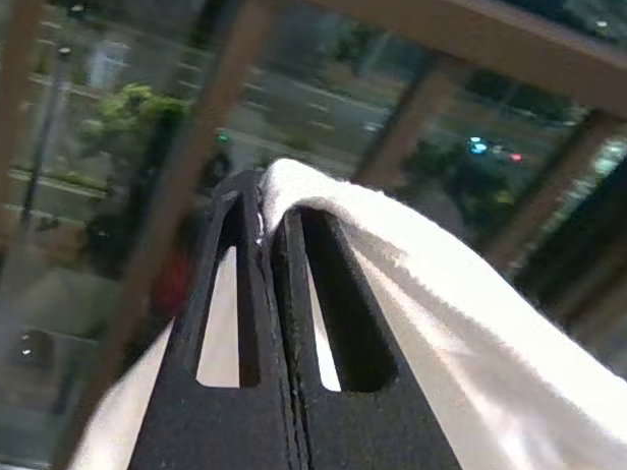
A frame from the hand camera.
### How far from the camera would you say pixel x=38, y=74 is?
Approximately 44.3 centimeters.

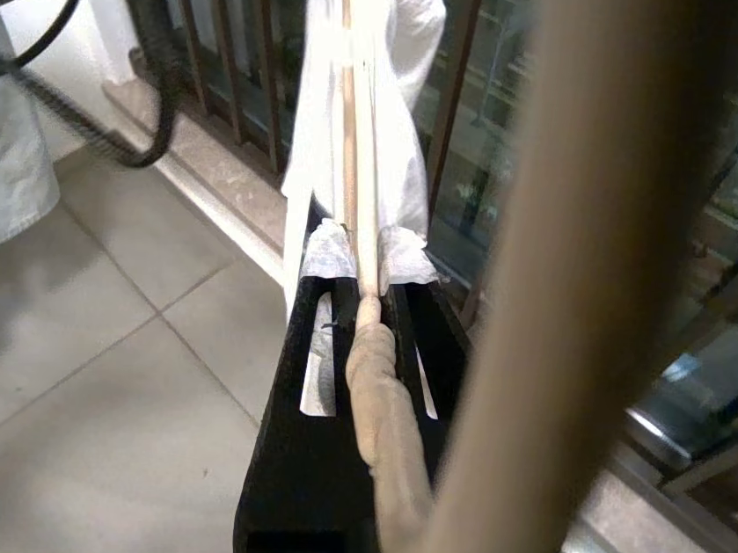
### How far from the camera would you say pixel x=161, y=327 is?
Approximately 137.9 centimeters.

